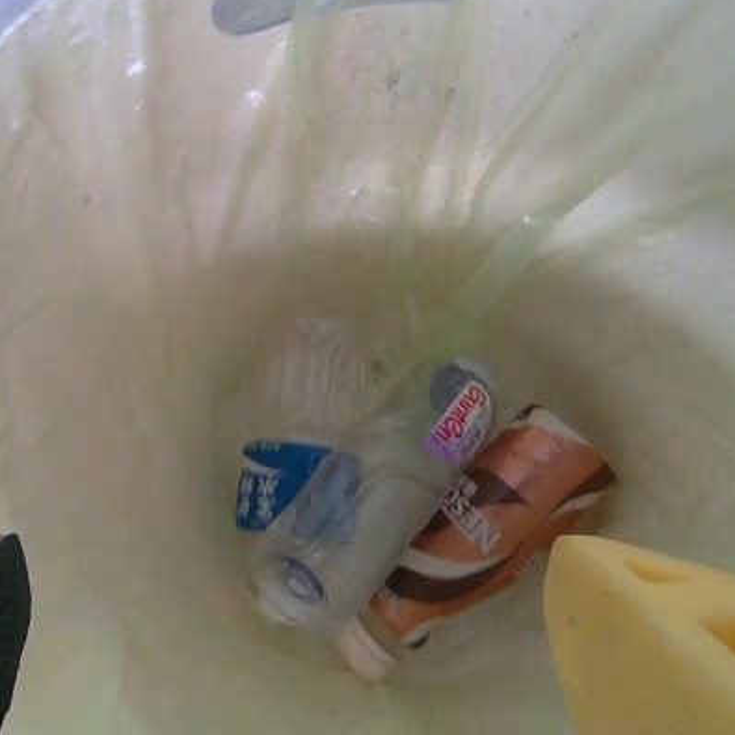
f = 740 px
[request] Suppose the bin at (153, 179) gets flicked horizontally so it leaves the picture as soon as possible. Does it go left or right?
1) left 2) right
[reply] 1
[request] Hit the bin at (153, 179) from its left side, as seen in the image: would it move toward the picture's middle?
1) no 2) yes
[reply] 2
